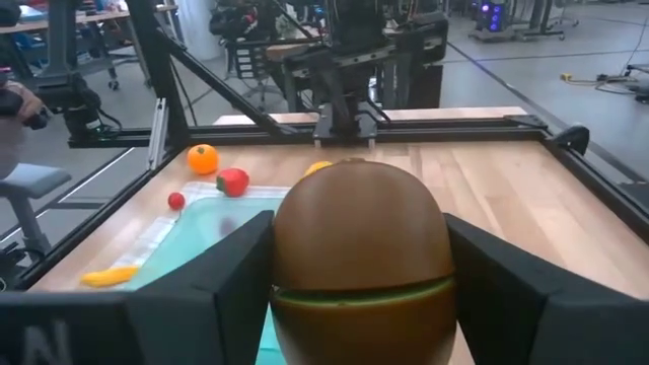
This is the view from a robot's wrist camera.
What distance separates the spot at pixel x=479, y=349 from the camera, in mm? 83 mm
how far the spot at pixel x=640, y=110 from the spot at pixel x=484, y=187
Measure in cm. 344.3 cm
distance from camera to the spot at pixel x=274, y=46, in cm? 191.1 cm
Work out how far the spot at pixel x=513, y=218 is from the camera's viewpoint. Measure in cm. 42.3 cm
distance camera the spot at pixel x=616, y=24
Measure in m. 4.514 m
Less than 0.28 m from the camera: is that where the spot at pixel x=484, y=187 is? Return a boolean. false
